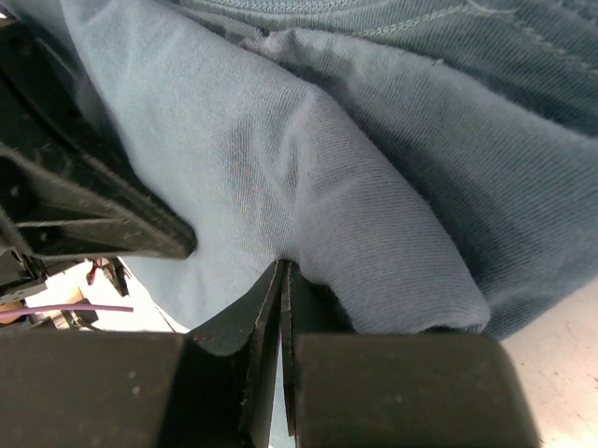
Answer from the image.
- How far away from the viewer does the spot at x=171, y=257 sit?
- 0.191 m
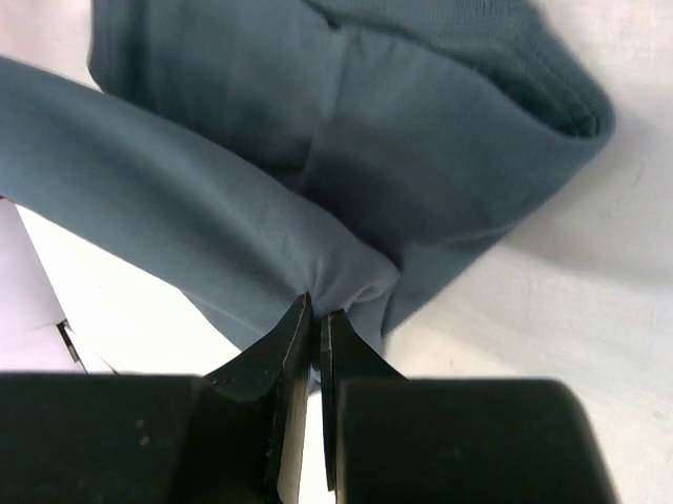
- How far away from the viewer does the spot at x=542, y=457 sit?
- 0.029 m
